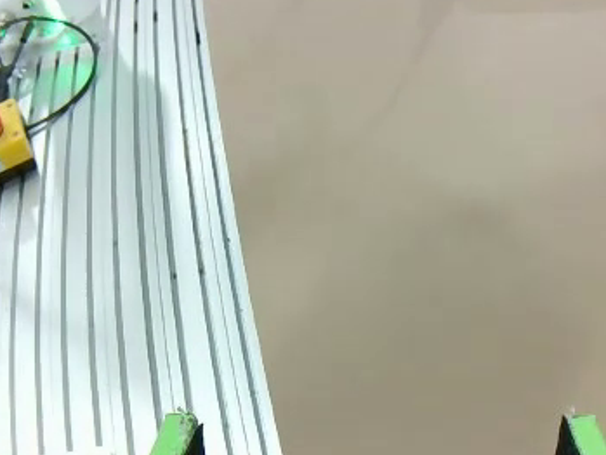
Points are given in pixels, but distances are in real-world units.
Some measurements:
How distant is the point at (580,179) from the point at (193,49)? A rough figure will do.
About 566mm
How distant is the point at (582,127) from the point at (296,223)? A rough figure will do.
About 281mm
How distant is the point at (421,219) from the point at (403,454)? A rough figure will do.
About 185mm
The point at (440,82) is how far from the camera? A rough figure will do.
About 572mm
